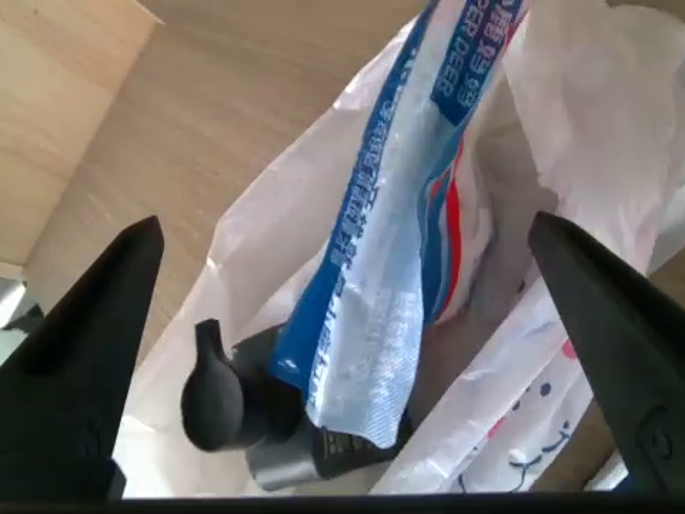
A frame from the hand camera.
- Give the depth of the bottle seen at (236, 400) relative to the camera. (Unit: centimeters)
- Roughly 16.8 centimeters from the viewpoint.
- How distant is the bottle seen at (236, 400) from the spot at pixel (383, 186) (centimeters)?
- Around 9.3 centimeters.
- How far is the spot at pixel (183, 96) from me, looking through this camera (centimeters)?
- Approximately 43.3 centimeters.
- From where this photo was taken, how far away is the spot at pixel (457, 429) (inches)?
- It's about 6.7 inches away.
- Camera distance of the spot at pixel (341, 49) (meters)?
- Roughly 0.353 meters from the viewpoint.
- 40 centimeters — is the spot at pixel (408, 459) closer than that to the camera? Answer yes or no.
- yes
